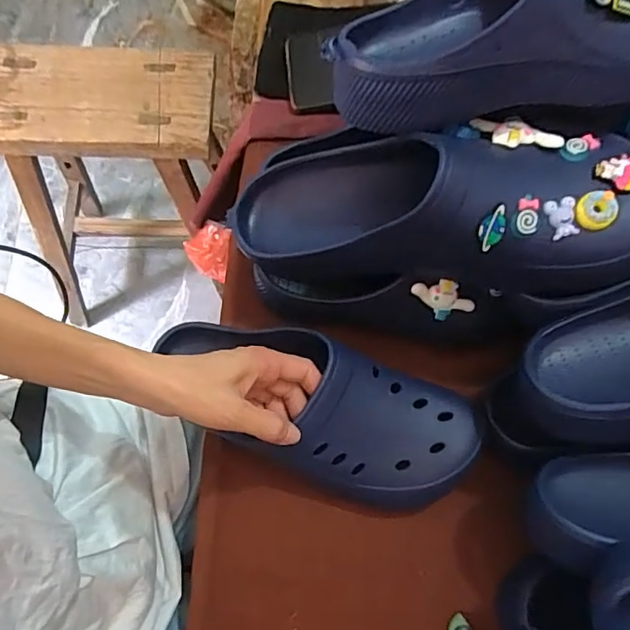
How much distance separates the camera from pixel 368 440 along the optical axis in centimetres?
40.6

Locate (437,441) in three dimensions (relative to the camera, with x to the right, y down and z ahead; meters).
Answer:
(0.097, 0.103, 0.416)

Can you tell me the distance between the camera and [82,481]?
42.2 cm

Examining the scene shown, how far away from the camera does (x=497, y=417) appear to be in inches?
17.76

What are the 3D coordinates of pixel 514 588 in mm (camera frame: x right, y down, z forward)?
(161, 221, 403)

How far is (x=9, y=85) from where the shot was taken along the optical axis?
2.611 ft

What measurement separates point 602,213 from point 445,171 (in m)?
0.10

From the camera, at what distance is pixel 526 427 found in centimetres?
39.6

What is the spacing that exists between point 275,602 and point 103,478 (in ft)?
0.62

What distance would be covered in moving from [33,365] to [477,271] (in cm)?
32.7

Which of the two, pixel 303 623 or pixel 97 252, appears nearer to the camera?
pixel 303 623

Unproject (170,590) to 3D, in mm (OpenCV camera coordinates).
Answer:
(-147, 282, 486)

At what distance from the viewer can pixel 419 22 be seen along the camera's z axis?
410 mm

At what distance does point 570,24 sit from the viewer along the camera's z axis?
13.97 inches

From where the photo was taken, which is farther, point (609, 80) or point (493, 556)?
point (493, 556)

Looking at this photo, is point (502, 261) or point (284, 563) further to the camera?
point (284, 563)

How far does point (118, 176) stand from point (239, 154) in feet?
3.03

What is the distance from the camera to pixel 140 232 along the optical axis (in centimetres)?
111.3

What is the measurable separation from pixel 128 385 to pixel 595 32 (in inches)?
14.00

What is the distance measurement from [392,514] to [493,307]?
8.04 inches

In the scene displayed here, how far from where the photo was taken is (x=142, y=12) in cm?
162.4

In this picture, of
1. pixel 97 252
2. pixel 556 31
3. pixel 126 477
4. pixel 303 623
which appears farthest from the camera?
pixel 97 252

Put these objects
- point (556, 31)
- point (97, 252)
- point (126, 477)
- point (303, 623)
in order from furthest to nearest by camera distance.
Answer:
point (97, 252), point (126, 477), point (303, 623), point (556, 31)
